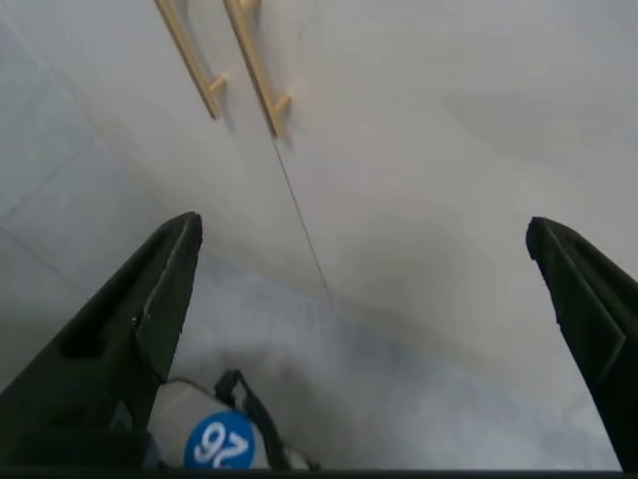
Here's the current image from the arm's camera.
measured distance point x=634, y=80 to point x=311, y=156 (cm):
31.7
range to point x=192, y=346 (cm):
94.5
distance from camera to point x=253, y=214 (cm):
72.7
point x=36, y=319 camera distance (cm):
81.1
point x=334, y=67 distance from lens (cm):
36.9
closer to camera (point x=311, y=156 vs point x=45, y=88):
point x=311, y=156
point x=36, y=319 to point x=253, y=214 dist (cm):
45.6
